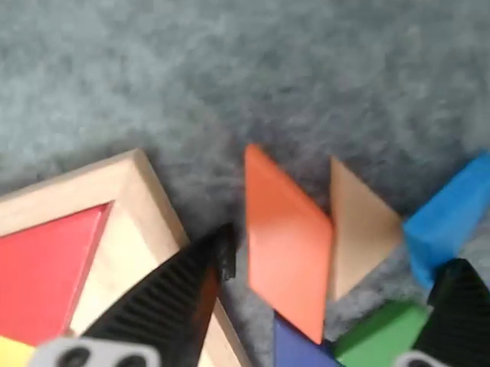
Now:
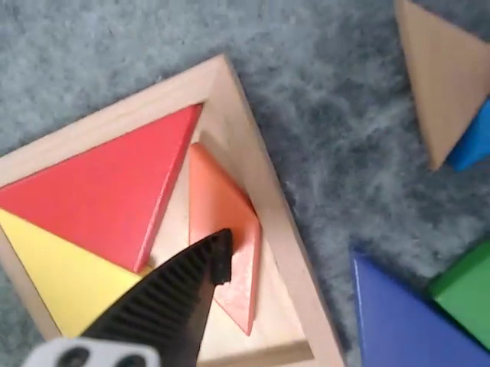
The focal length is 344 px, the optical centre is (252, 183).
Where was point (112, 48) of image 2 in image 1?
out of view
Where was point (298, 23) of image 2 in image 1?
[208, 125]
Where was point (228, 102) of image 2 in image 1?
[135, 203]
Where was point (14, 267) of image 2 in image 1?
out of view
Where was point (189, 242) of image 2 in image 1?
hidden
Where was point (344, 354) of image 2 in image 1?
out of view
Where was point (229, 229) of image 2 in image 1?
hidden
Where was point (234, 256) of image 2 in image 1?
hidden
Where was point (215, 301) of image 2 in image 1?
hidden
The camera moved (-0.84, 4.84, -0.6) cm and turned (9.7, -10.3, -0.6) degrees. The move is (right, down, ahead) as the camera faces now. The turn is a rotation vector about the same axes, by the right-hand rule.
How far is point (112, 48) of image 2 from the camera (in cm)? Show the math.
Same point in image 1: out of view, so can't triangulate
Depth ≈ 11.8 cm
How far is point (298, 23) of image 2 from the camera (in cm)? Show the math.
Same point in image 1: (208, 125)
Lens distortion: small
Without the rotation = (208, 125) rotated by (-9.7, 10.3, 0.6) degrees = (271, 184)
Shift in y = 184 - 23 = 161 px
Pixels from centre = 184 - 183 = 1 px
Depth = (focal length · move down - pixels from centre · move ahead) / shift = (344 · 4.84 - 1 · (-0.6)) / 161 = (1664.96 - (-0.6)) / 161 = 1665.56 / 161 = 10.3 cm
